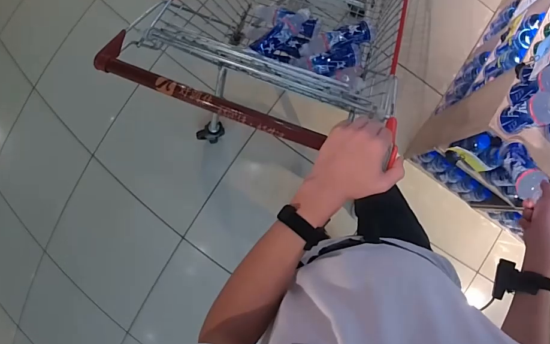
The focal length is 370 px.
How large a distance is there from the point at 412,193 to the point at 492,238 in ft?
1.396

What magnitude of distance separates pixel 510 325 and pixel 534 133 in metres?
0.500

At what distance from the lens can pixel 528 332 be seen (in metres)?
0.418

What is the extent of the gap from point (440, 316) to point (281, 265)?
210 mm

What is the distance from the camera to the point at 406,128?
59.00 inches

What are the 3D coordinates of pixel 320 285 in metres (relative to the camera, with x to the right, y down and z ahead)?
(0.049, 0.135, 0.421)

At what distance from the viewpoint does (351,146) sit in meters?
0.490

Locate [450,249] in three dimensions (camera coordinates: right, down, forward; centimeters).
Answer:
(77.6, 37.2, 151.1)

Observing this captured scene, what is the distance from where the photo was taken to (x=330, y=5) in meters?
1.100

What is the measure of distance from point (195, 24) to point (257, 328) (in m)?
0.709

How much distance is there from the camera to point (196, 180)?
152.4cm

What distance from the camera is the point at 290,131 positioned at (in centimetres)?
54.5

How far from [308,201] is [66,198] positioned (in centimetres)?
148.8

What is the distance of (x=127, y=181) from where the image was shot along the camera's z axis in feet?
5.027

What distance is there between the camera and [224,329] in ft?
1.409

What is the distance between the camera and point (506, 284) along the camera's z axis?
49.1cm

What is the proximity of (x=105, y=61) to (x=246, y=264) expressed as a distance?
421 mm

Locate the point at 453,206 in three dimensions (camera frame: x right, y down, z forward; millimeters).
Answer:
(758, 161, 1449)
